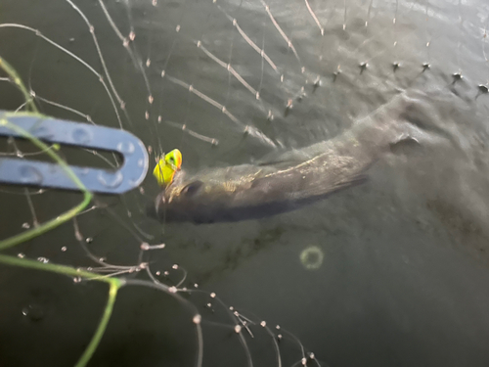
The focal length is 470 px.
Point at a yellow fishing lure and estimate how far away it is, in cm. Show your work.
Position in the image: (167, 167)
Edges: (158, 183), (178, 150)
Size in pixels = sqrt((178 - 158)^2 + (183 - 150)^2) = 39 px
Real size: about 5.0 cm
Depth = focal length * real size / size in pixels = 470 * 5.0 / 39 = 60.3 cm
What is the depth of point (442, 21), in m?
0.804
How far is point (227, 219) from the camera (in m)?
0.607
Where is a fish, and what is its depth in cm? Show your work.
Position in the image: (295, 169)
Edges: (153, 216), (428, 120)
Size in pixels = sqrt((428 - 153)^2 + (216 - 120)^2) = 291 px
Real size: about 40.1 cm
Depth = focal length * real size / size in pixels = 470 * 40.1 / 291 = 64.8 cm
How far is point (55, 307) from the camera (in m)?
0.545
